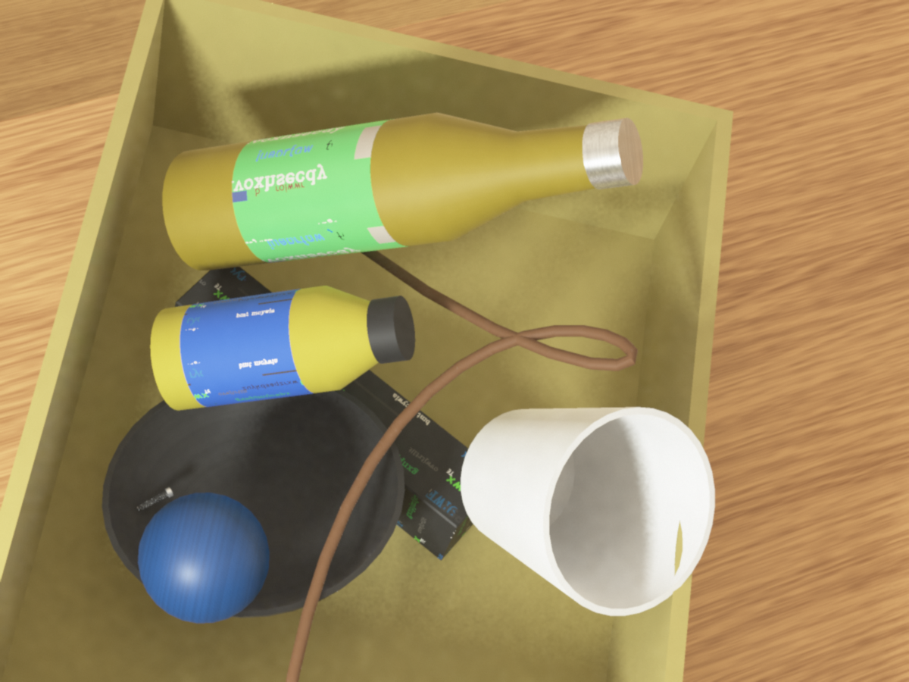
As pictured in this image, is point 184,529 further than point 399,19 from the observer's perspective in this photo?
No

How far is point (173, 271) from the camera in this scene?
1037 mm

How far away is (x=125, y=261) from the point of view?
1035mm

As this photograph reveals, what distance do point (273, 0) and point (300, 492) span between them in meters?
1.379

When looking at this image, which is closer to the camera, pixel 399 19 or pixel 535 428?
pixel 535 428

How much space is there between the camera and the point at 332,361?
896 millimetres

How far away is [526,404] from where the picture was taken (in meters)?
1.039

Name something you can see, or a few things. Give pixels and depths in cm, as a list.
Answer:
- bolt (155,498): 93.1 cm

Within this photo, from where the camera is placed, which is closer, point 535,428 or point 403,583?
point 535,428

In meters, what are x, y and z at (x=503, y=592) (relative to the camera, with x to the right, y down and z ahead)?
(0.024, 0.126, 0.985)

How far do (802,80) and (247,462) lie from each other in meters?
0.435

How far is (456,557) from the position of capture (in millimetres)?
990

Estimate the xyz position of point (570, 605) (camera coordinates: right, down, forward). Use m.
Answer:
(0.058, 0.132, 0.989)

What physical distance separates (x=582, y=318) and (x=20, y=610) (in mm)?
337

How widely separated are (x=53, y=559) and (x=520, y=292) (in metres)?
0.290

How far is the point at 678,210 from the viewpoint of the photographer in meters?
1.053

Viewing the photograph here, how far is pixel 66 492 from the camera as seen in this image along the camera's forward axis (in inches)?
38.08

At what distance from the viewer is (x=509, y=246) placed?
1084mm
